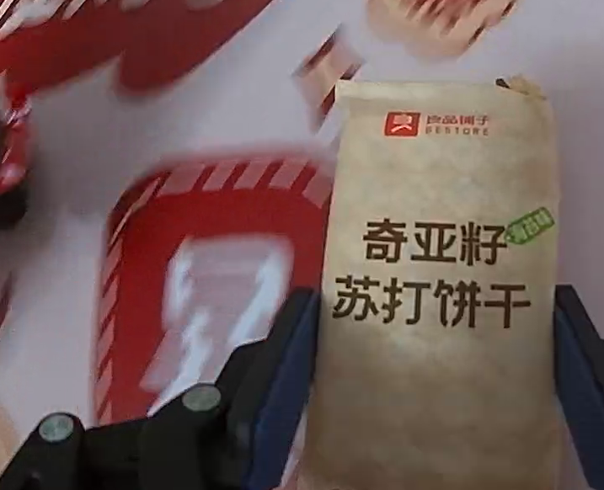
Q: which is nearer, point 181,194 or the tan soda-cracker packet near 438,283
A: the tan soda-cracker packet near 438,283
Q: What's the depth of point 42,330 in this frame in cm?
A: 16.8 centimetres
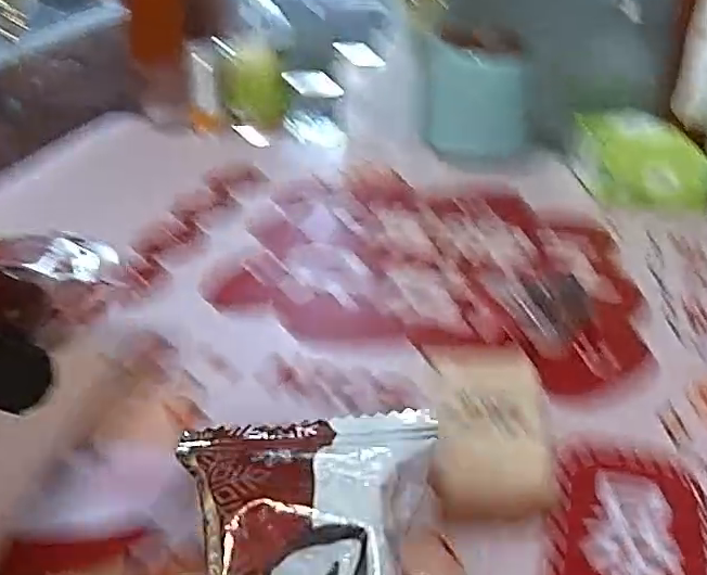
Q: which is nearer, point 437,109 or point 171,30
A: point 437,109
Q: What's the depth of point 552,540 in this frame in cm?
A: 29.8 centimetres
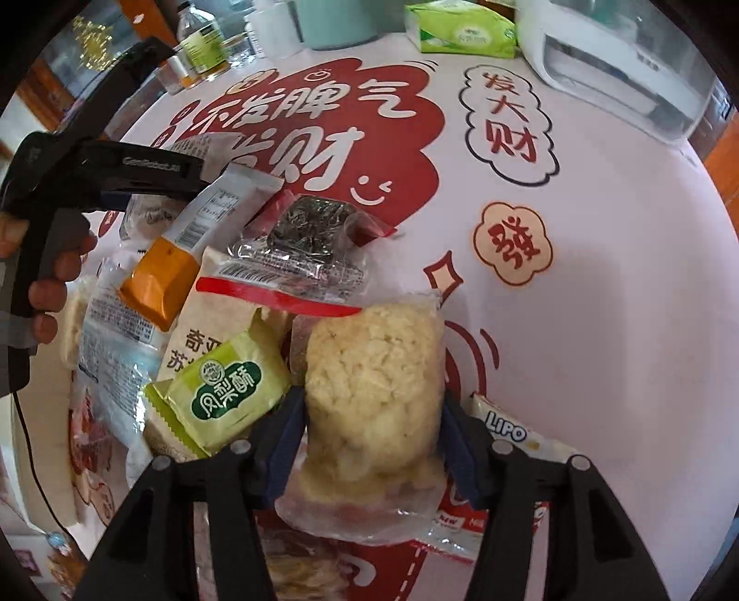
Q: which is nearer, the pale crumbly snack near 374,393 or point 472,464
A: point 472,464
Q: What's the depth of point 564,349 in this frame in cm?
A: 12.3 centimetres
